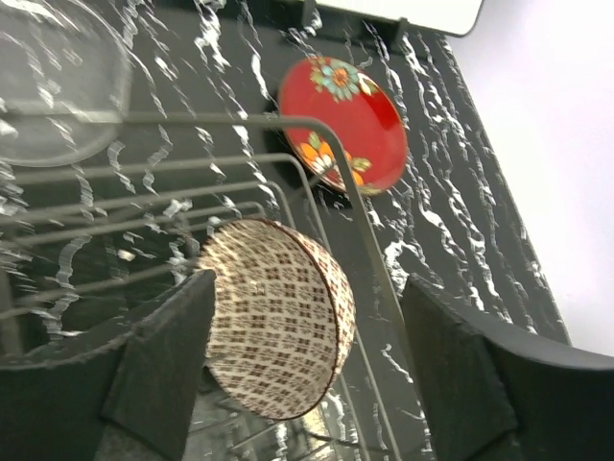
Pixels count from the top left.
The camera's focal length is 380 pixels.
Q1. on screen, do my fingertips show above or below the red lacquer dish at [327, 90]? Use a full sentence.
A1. The fingertips appear below the red lacquer dish at [327, 90] in the photo.

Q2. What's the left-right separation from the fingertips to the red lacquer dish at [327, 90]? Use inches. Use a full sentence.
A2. The left/right gap between the gripper fingers and the red lacquer dish at [327, 90] measures 0.8 inches to the right.

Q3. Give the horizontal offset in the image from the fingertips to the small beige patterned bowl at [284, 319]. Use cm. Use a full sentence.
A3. Measured sideways from the fingers, the position of the small beige patterned bowl at [284, 319] is 1.6 centimeters to the left.

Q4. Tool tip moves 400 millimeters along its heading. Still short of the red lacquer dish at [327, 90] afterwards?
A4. no

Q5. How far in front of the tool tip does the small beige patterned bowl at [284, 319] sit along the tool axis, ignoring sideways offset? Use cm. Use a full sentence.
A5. Moving straight along its axis, the tool tip reaches the level of the small beige patterned bowl at [284, 319] after 3.7 centimeters.

